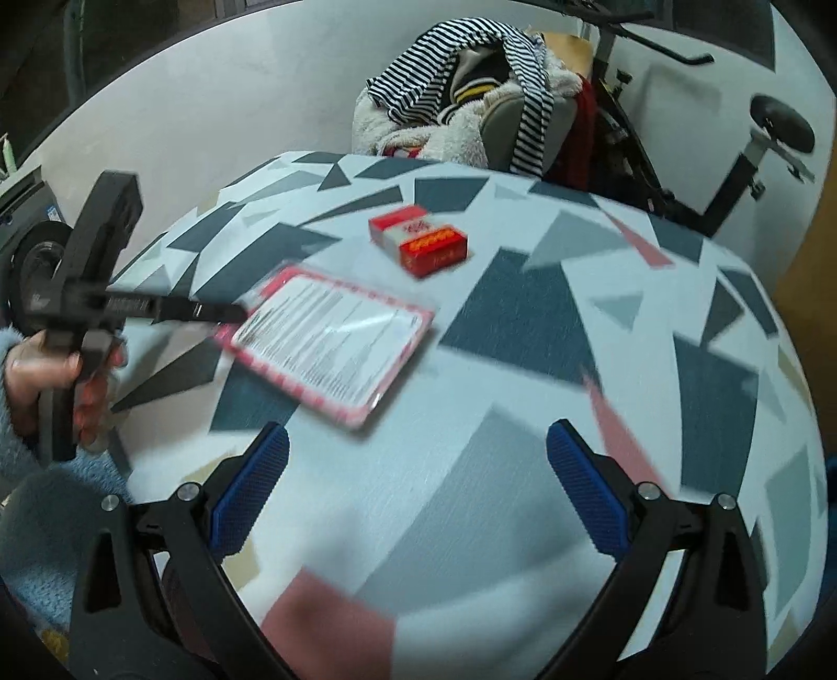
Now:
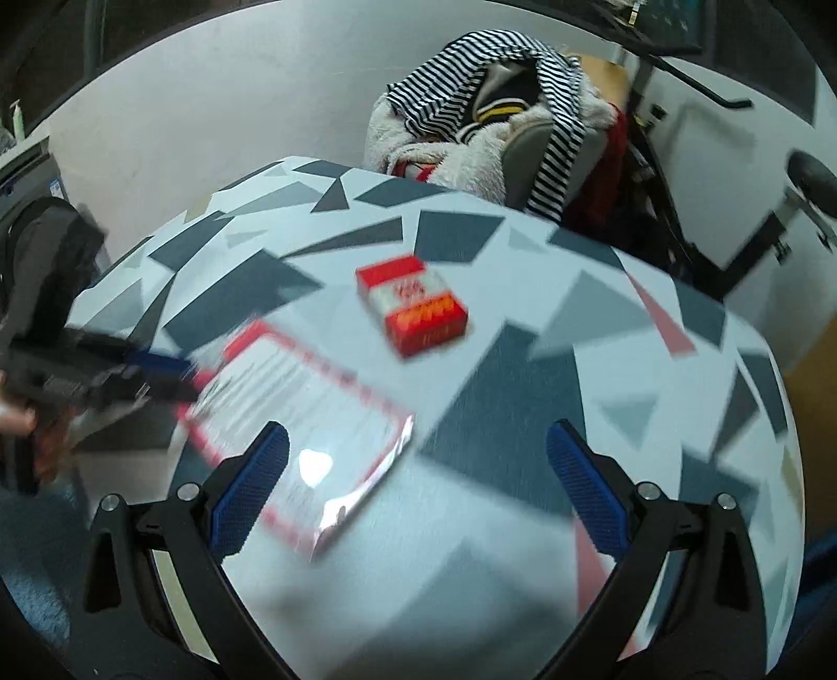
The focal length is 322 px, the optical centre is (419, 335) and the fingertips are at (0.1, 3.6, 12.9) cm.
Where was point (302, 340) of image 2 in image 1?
[331, 274]
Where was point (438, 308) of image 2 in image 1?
[442, 236]
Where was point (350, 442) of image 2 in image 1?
[383, 336]
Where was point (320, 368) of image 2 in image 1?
[350, 289]
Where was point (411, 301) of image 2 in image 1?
[419, 234]
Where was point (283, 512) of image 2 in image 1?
[330, 396]
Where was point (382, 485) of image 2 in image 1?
[414, 362]
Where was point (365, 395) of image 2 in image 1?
[391, 302]
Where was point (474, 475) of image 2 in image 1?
[491, 355]
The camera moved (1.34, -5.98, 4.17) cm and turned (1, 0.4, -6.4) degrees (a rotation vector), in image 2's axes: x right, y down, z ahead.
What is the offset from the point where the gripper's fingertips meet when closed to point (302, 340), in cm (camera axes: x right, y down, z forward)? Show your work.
Same point in image 1: (331, 274)
Lens distortion: small
Corrected for the turn = (331, 274) rotated by (-1, -0.4, 6.4) degrees = (336, 270)
Disparity in y = 270 - 340 = -70 px
Pixels from centre = 270 - 335 = -65 px
Depth = (focal length * move down - pixels from centre * move ahead) / disparity = (322 * (-5.98) - (-65) * 4.17) / (-70) = (-1925.56 - (-271.05)) / (-70) = -1654.51 / (-70) = 23.6 cm
Right of the camera ~ -9.0 cm
Down from the camera ~ 0.4 cm
Offset = (right, down, depth) - fingertips = (-9.0, 0.4, 23.6) - (0.1, 3.6, 12.9) = (-9.1, -3.2, 10.7) cm
Is that point where the fingertips would close? no
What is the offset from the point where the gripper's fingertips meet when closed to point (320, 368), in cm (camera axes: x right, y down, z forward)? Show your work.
Same point in image 1: (350, 289)
Lens distortion: small
Corrected for the turn = (350, 289) rotated by (-1, -0.4, 6.4) degrees = (353, 287)
Disparity in y = 287 - 368 = -81 px
Pixels from centre = 287 - 335 = -48 px
Depth = (focal length * move down - pixels from centre * move ahead) / disparity = (322 * (-5.98) - (-48) * 4.17) / (-81) = (-1925.56 - (-200.16)) / (-81) = -1725.4 / (-81) = 21.3 cm
Right of the camera ~ -6.8 cm
Down from the camera ~ 2.3 cm
Offset = (right, down, depth) - fingertips = (-6.8, 2.3, 21.3) - (0.1, 3.6, 12.9) = (-6.9, -1.3, 8.4) cm
Is that point where the fingertips would close? no
